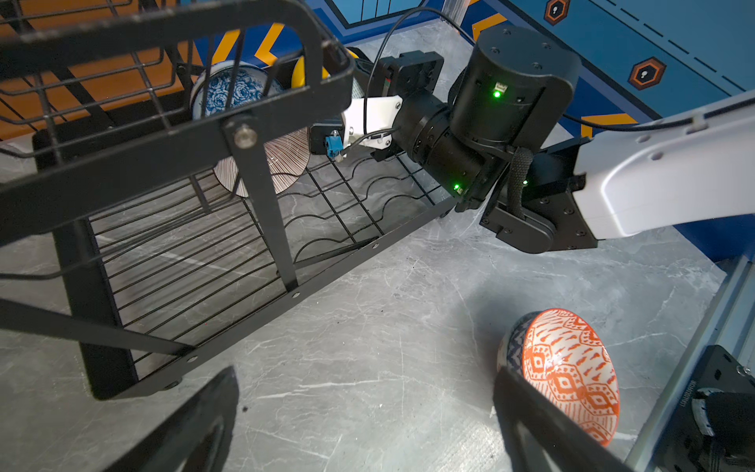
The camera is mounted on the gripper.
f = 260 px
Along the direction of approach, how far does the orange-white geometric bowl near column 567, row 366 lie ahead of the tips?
~13.7 cm.
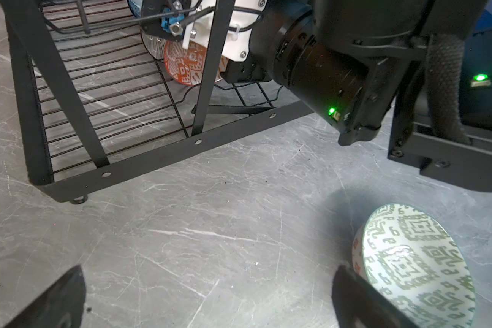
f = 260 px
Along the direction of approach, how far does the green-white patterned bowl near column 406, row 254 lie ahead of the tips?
~14.6 cm.
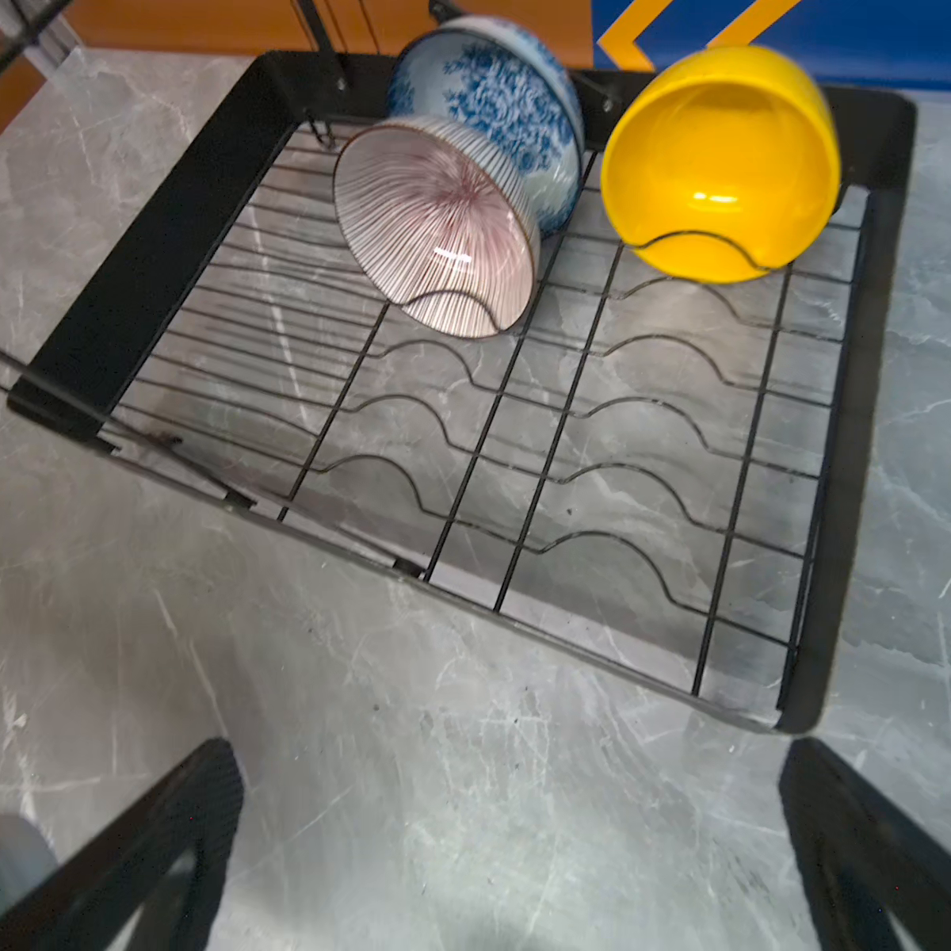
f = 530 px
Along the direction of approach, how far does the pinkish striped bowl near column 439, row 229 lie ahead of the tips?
~28.2 cm.
